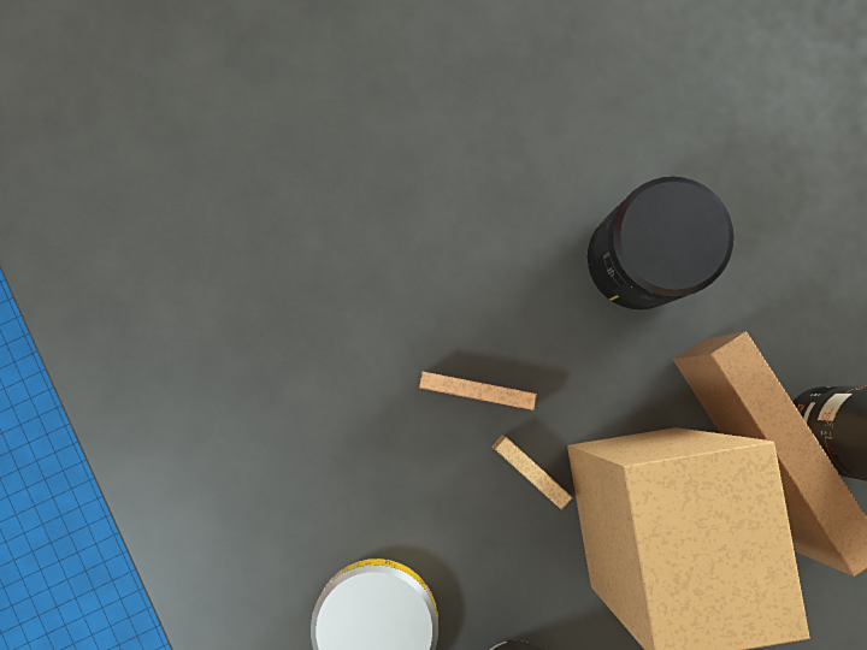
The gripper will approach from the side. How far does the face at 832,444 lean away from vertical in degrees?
0

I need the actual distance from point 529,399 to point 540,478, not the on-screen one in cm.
5.3

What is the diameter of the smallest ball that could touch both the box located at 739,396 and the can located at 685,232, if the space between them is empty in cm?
3.6

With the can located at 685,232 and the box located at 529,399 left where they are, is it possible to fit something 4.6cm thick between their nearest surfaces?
Yes

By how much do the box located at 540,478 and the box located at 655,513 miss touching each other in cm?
0.7

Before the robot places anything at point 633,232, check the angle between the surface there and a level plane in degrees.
0

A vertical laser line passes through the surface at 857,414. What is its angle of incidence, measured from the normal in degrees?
60

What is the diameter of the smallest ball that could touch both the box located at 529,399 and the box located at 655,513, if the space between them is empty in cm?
3.7

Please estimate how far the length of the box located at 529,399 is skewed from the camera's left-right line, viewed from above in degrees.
11

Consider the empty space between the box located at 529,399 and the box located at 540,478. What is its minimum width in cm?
2.1

